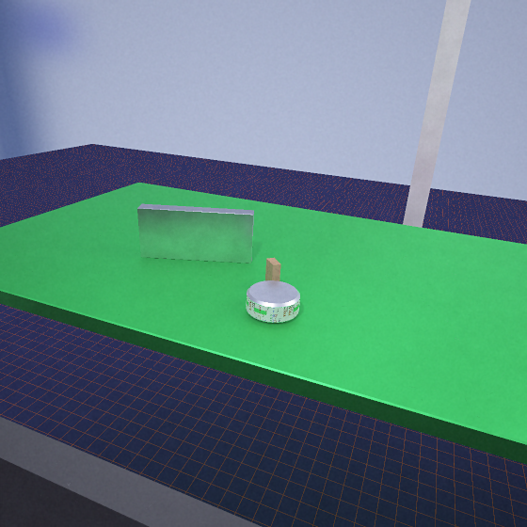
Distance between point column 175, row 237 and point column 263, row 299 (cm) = 27.3
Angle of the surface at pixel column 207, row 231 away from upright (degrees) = 0
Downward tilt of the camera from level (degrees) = 24
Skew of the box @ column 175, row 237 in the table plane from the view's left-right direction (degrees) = 1
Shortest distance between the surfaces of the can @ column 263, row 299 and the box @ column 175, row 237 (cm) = 14.1
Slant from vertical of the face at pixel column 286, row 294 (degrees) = 90
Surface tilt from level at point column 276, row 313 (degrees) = 90
